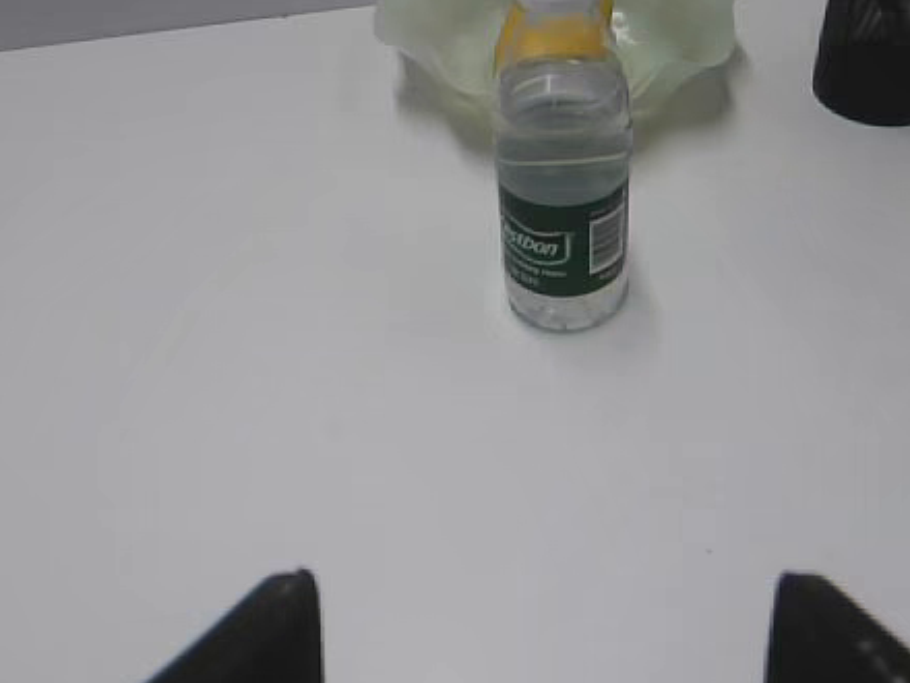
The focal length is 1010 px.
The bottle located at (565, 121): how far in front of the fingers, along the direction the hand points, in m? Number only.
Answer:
0.305
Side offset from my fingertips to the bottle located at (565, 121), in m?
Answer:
0.015 to the right
